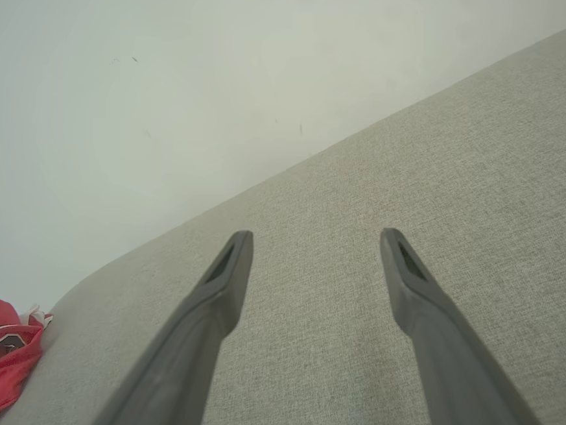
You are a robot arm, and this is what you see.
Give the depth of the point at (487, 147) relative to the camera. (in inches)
9.4
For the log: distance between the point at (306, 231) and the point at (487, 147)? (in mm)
168
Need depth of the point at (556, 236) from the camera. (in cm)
15.6
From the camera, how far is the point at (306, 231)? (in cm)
29.2
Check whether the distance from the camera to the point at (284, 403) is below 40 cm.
Yes
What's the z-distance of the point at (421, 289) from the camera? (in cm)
7.8
